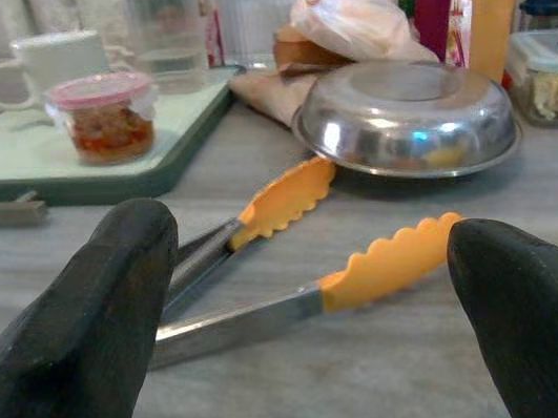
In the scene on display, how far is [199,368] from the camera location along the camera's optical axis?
19.3 centimetres

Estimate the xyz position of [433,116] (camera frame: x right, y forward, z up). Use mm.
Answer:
(107, 291, 64)

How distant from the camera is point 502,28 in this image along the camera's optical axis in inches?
14.78

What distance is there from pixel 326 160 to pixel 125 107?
0.537 feet

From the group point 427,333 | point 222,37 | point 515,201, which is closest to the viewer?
point 427,333

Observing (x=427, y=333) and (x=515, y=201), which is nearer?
(x=427, y=333)

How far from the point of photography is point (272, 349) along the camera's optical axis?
0.651 feet

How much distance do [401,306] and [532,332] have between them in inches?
5.78

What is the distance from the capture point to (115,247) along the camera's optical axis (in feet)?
0.249

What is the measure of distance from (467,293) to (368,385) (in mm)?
100

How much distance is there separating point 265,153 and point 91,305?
33.0 centimetres

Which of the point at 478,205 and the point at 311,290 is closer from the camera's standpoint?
the point at 311,290

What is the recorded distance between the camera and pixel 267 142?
16.08 inches

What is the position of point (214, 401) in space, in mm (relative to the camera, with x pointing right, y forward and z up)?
(-26, 179, -80)

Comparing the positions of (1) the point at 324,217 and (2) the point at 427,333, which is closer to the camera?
(2) the point at 427,333

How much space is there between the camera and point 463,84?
331 millimetres

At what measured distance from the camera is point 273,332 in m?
0.206

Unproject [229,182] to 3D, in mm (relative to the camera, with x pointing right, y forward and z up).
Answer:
(-39, 345, 22)

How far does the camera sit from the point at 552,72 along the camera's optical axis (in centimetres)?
35.9

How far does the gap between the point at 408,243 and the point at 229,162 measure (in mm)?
209

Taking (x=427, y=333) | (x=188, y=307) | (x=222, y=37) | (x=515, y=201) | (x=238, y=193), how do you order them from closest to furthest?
(x=427, y=333) < (x=188, y=307) < (x=515, y=201) < (x=238, y=193) < (x=222, y=37)

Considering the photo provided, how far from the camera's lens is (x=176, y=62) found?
52.2 centimetres

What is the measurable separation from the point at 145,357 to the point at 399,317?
0.497ft
